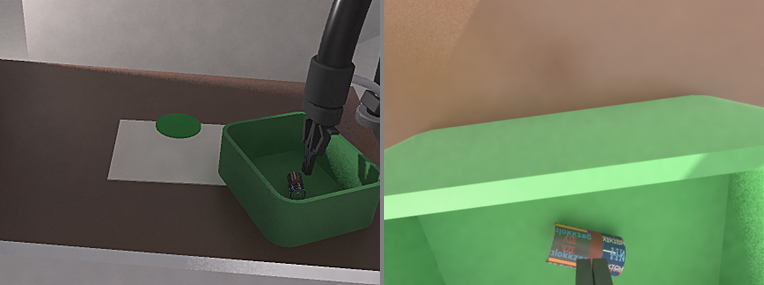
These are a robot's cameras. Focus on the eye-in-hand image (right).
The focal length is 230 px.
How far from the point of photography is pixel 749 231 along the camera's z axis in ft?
0.496

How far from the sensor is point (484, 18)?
130mm

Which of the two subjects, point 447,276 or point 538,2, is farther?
point 447,276

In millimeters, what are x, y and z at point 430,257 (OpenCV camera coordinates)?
(-106, 85, 171)

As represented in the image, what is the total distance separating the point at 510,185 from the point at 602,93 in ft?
0.323

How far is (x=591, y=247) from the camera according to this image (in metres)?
0.152

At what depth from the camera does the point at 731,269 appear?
176mm

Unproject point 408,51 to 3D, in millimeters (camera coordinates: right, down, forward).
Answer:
(-96, -52, 134)

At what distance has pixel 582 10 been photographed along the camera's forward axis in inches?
5.17

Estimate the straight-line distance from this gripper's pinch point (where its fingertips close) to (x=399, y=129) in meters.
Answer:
0.146

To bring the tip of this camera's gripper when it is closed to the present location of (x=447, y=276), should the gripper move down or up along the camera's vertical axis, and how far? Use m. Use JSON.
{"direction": "down", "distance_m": 0.035}

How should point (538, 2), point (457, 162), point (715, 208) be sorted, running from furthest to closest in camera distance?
point (715, 208), point (538, 2), point (457, 162)

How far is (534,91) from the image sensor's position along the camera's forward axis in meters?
0.144

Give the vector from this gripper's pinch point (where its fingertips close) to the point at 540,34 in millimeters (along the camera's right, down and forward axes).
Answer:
(-29, -133, 2)

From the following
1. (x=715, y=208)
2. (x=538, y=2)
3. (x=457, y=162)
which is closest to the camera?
(x=457, y=162)

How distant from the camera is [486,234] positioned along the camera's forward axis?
171 mm

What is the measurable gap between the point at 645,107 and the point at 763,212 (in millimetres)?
95

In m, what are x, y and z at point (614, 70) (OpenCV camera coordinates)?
(0.025, -0.044, 0.142)

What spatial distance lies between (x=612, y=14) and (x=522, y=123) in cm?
8.1

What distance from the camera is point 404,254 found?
148mm

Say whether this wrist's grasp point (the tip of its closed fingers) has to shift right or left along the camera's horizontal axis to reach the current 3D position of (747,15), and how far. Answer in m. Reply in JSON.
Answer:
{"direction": "right", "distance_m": 0.092}

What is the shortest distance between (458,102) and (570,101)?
0.228 ft

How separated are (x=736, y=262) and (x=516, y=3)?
226 millimetres

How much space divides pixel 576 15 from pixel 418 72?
9.9cm

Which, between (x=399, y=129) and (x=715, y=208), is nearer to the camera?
(x=399, y=129)

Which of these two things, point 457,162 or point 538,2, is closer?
point 457,162

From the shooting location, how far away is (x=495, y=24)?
0.132 metres
